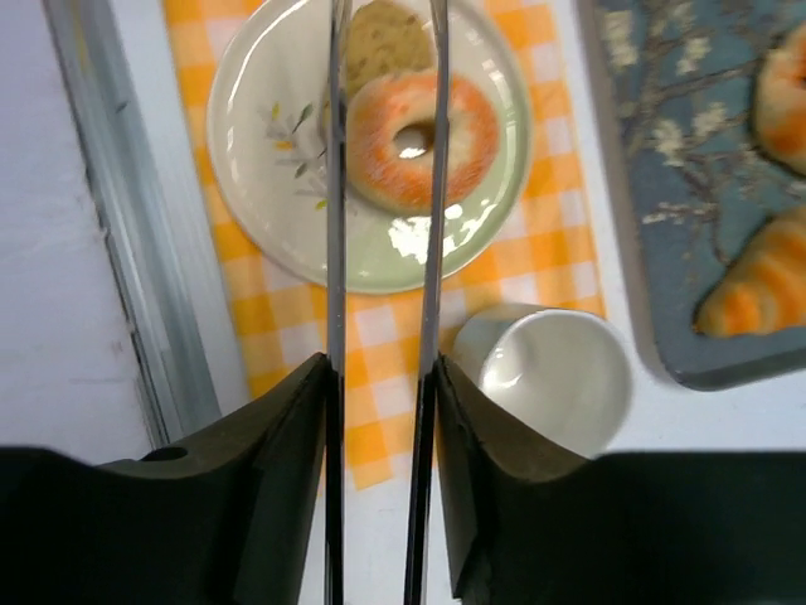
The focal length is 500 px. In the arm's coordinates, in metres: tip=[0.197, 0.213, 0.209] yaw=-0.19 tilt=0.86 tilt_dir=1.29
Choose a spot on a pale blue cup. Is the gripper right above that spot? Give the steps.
Pale blue cup: pixel (554, 378)
Spot straight below the gripper: (364, 324)
Offset right in the picture ≈ 0.113 m
Offset up in the picture ≈ -0.029 m
Picture right, in the arm's axes = (cos(yaw), sin(yaw)) = (cos(-0.19), sin(-0.19)) = (0.982, -0.189)
Picture up, in the arm's axes = (-sin(yaw), cos(yaw)) = (0.189, 0.982)
Move = offset right · picture right + offset up · picture up = 0.113 · (0.982, -0.189) + (-0.029) · (0.189, 0.982) = (0.105, -0.050) m
Target = tip + move = (0.197, 0.213) + (0.105, -0.050) = (0.302, 0.163) m
Length of the move = √(0.105² + (-0.050)²) = 0.116 m
Lined up (within 0.02 m)? 0.116 ≥ 0.02, so no
